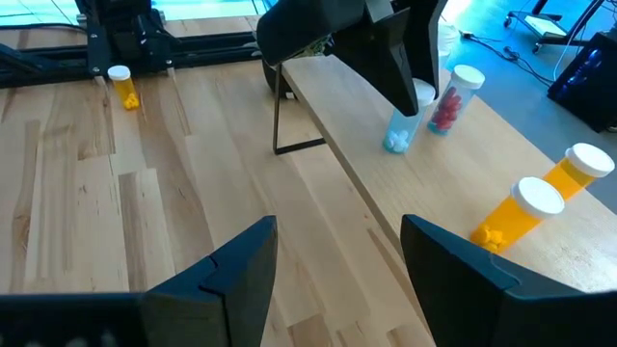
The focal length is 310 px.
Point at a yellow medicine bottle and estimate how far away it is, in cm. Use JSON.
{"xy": [119, 72], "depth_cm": 42.9}
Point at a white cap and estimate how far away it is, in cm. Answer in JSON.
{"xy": [585, 155], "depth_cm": 20.9}
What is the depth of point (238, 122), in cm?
48.2
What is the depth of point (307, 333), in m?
0.305
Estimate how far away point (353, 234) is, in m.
0.385
